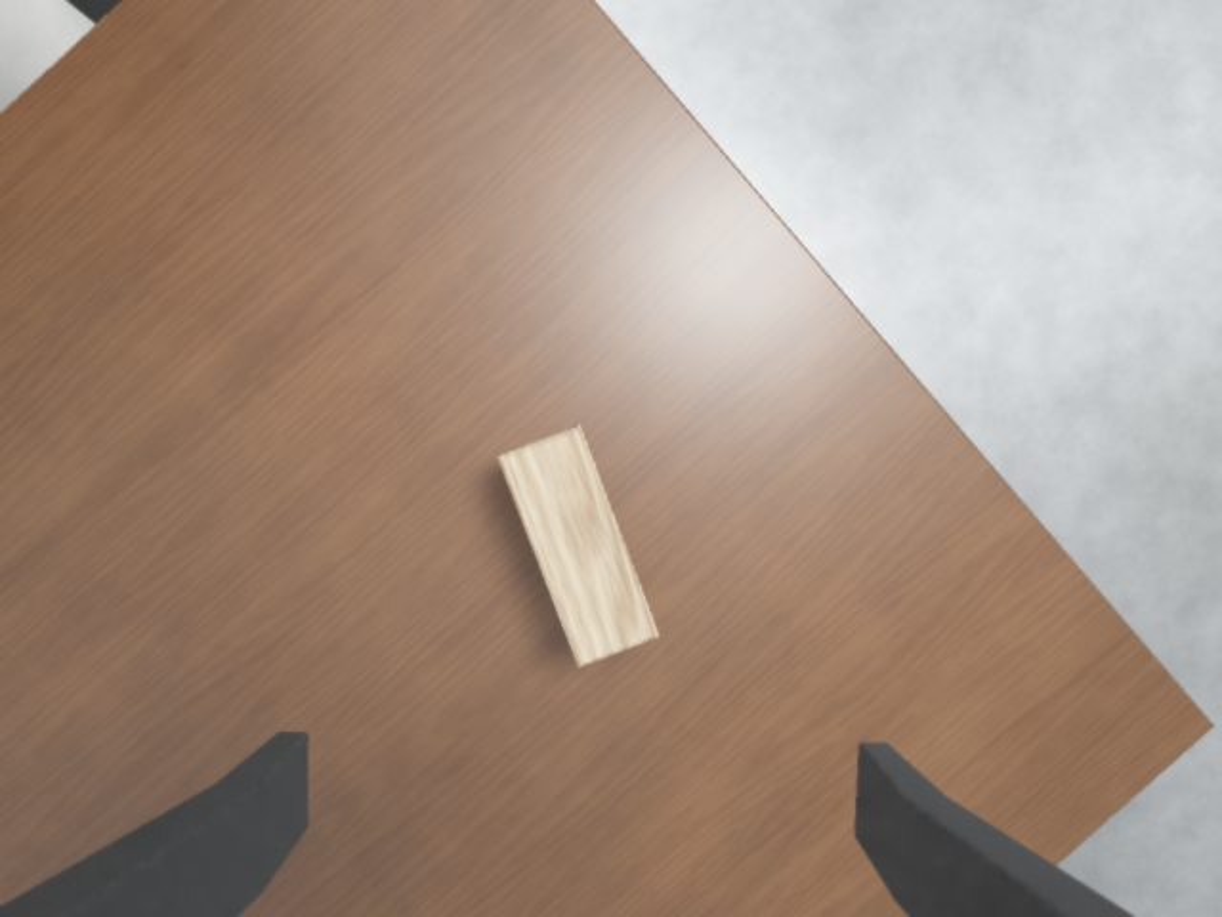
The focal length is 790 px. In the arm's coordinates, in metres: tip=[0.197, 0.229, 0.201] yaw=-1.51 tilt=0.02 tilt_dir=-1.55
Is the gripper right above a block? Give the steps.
Block: pixel (579, 545)
Where the gripper would land: (581, 577)
Offset right in the image: about -0.001 m
Offset up in the image: about 0.012 m
Image right, in the arm's axes = (cos(yaw), sin(yaw)) = (cos(-1.51), sin(-1.51)) = (0.061, -0.998)
Image up, in the arm's axes = (-sin(yaw), cos(yaw)) = (0.998, 0.061)
Move = offset right * image right + offset up * image up = -0.001 * (0.061, -0.998) + 0.012 * (0.998, 0.061) = (0.012, 0.002) m
Goal = tip + move = (0.197, 0.229) + (0.012, 0.002) = (0.209, 0.231) m
Length of the move = sqrt(0.012^2 + 0.002^2) = 0.012 m
Lined up (within 0.02 m)? 0.012 < 0.02, so yes
